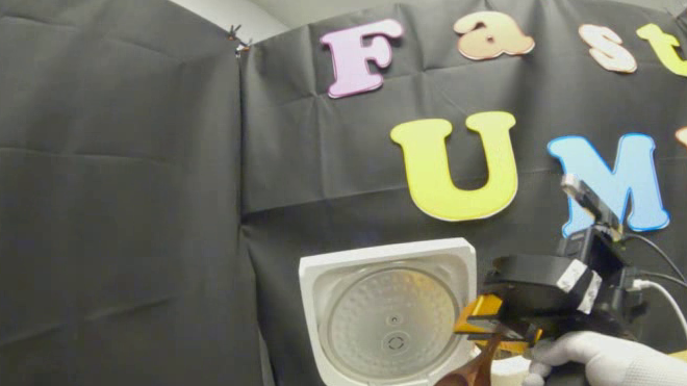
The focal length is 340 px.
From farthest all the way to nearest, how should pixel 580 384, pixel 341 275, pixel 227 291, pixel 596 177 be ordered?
pixel 227 291 → pixel 596 177 → pixel 341 275 → pixel 580 384

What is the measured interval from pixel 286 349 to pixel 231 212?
536 mm

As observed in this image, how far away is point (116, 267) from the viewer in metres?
0.63

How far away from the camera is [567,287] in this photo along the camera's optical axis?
154mm

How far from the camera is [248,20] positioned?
218.6cm

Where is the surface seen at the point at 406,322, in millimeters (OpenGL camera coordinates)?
(95, -217, -456)

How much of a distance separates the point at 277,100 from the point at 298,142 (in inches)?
8.53

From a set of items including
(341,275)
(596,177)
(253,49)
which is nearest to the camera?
(341,275)

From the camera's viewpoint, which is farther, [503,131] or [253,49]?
[253,49]

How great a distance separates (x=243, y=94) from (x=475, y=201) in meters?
0.92

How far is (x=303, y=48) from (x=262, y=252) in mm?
861

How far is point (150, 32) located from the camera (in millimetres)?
828

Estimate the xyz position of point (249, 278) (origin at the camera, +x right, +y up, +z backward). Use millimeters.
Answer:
(-303, -300, -995)

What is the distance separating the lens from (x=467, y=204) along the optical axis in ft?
2.80

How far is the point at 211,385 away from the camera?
729mm

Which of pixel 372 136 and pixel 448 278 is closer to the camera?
pixel 448 278

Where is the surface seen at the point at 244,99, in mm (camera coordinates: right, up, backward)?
(-366, 411, -1171)

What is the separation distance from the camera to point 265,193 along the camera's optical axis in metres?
1.05

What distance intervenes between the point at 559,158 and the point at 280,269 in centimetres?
91.0

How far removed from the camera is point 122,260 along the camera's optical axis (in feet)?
2.14

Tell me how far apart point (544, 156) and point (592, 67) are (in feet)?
1.43

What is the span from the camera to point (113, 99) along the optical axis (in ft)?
2.32

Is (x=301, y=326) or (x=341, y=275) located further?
(x=301, y=326)
